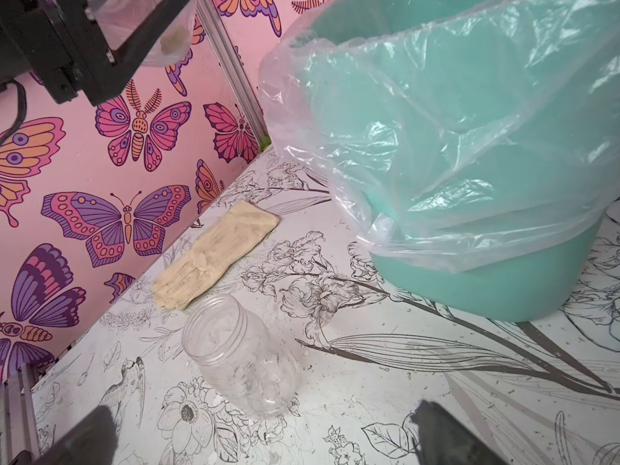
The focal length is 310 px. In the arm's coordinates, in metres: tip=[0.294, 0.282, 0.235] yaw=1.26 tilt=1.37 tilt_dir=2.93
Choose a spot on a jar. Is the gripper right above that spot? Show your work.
Jar: at (246, 362)
Spot straight below the gripper: below the picture
Error right in the picture ≈ -0.079 m
Error up in the picture ≈ 0.110 m
Picture right, in the arm's axes = (cos(yaw), sin(yaw)) = (cos(1.26), sin(1.26)) = (0.306, 0.952)
Picture up, in the arm's axes = (-sin(yaw), cos(yaw)) = (-0.952, 0.306)
Move = error right × picture right + error up × picture up = -0.079 × (0.306, 0.952) + 0.110 × (-0.952, 0.306) = (-0.129, -0.042) m
New position = tip + move = (0.294, 0.282) + (-0.129, -0.042) = (0.165, 0.240) m
Length of the move = √((-0.129)² + (-0.042)²) = 0.136 m
Lined up (within 0.02 m)? 0.136 ≥ 0.02, so no
